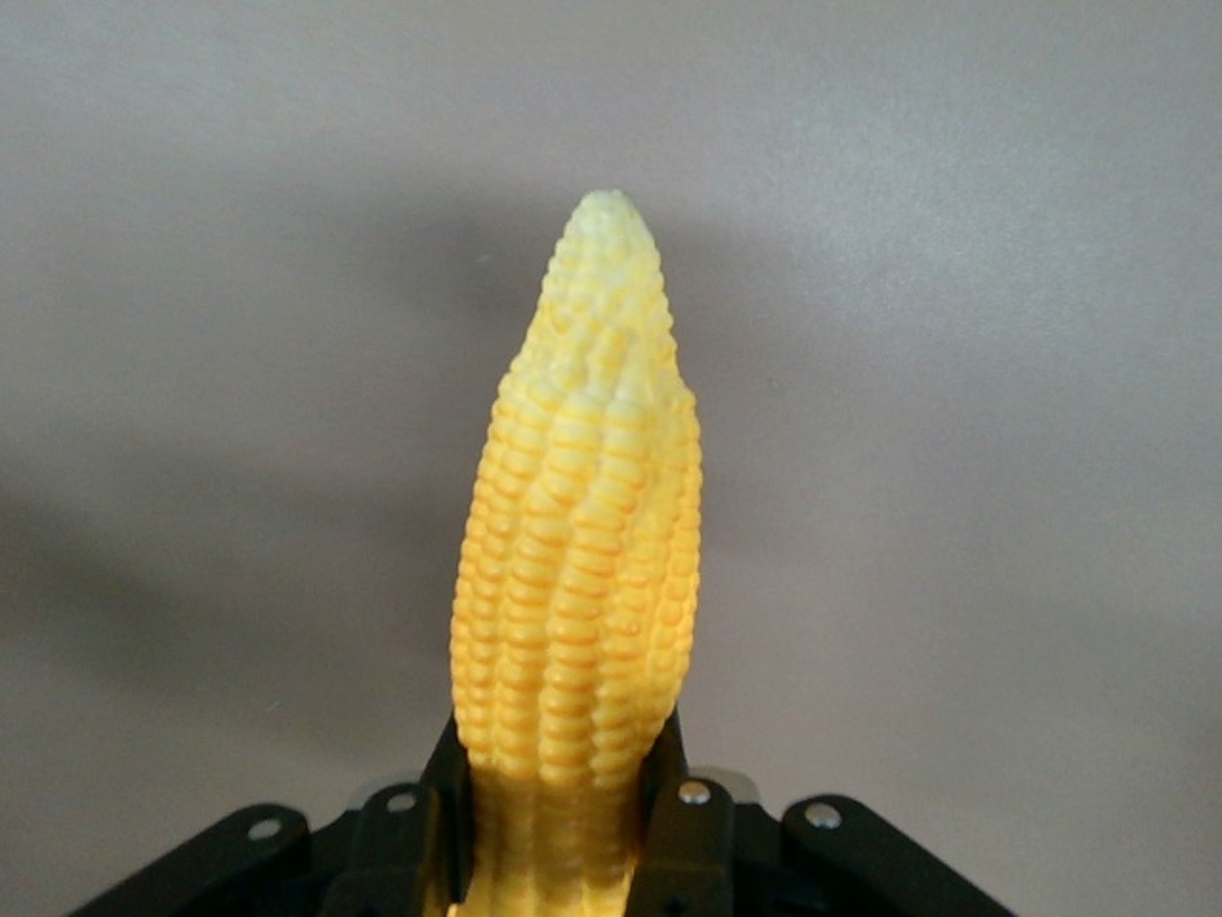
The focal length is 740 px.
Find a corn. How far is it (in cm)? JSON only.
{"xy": [579, 568], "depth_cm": 12.6}
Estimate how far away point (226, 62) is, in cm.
26.8
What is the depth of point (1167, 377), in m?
0.25
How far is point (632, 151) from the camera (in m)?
0.25
